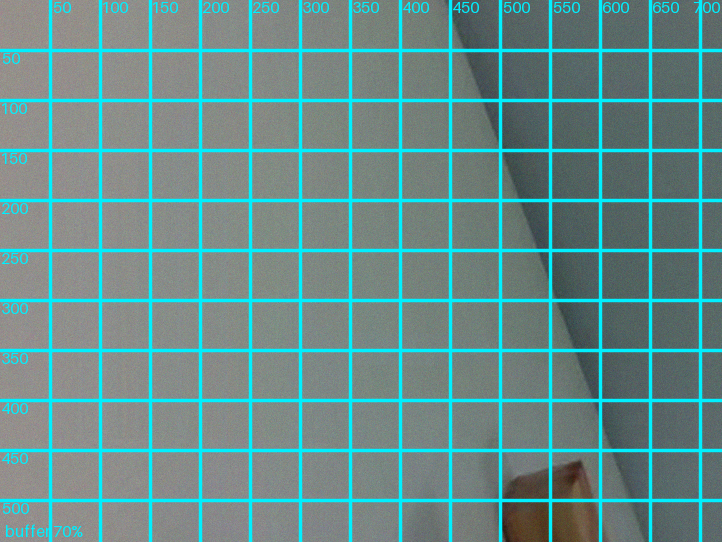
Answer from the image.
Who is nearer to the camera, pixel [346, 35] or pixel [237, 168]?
pixel [237, 168]
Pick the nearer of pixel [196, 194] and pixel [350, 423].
pixel [196, 194]
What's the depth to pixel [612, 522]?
460 millimetres
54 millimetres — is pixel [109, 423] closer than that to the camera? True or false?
false
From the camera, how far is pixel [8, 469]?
106 millimetres
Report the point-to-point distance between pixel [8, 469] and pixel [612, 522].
377 millimetres
